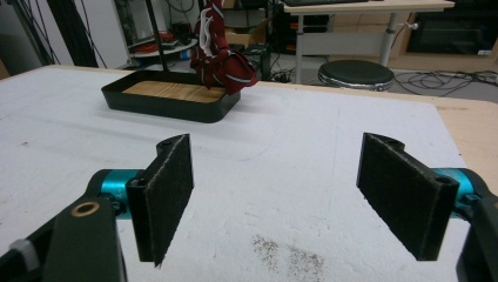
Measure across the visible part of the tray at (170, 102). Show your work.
Physical size ≈ 20.3 cm
Opposite edges: (106, 84), (235, 103)
Apparent size = √((235 - 106)² + (103 - 84)²) = 130 px
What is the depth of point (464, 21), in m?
2.129
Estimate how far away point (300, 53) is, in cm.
179.4
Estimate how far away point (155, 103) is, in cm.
35.0
